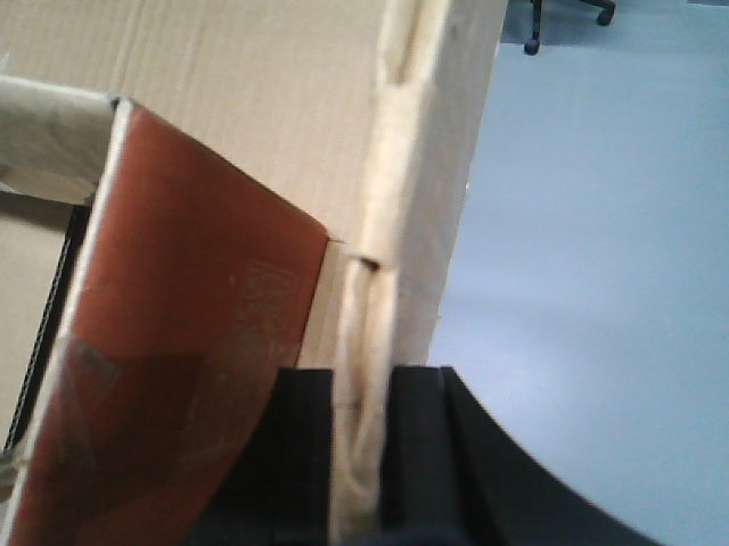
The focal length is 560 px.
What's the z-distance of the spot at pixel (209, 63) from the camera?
The spot at pixel (209, 63) sits about 286 mm away.
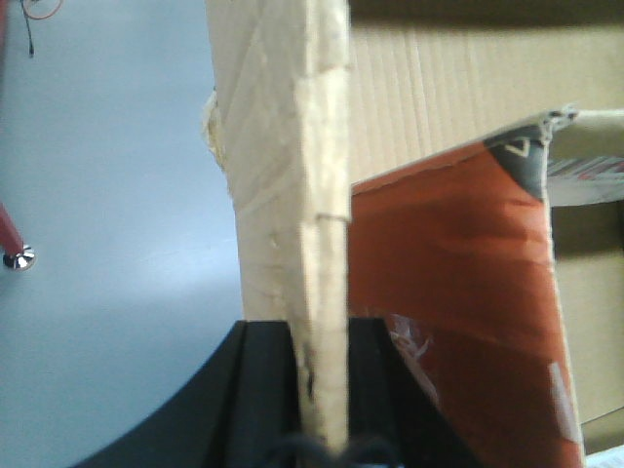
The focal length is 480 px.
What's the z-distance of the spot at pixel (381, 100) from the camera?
The spot at pixel (381, 100) sits about 285 mm away.
